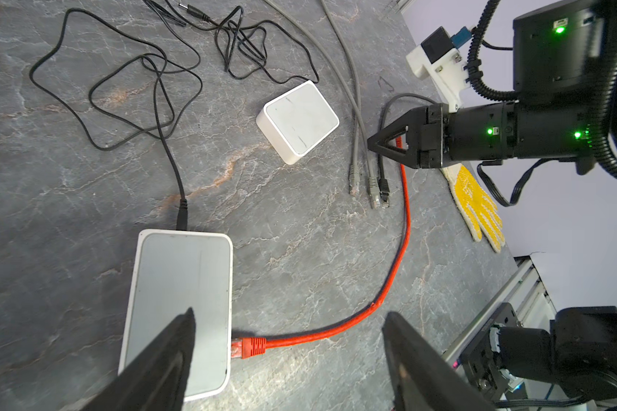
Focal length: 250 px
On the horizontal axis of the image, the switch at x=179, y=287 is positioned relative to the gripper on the left.
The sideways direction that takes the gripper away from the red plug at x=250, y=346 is right.
